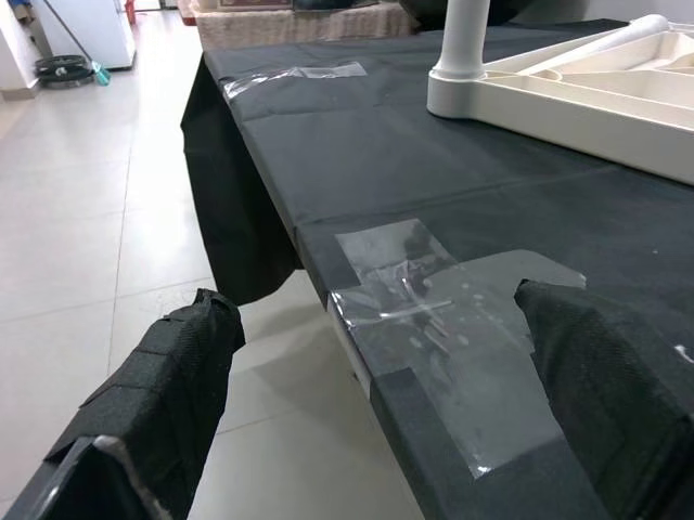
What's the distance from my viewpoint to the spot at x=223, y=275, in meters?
0.916 meters.
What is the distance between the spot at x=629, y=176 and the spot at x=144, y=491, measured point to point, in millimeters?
371 millimeters.
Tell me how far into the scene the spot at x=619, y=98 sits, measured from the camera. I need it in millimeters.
365 millimeters.
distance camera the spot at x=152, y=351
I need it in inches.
2.9 inches.
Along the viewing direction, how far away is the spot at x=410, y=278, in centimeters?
23.5 centimeters.
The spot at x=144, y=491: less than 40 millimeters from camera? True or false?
False.
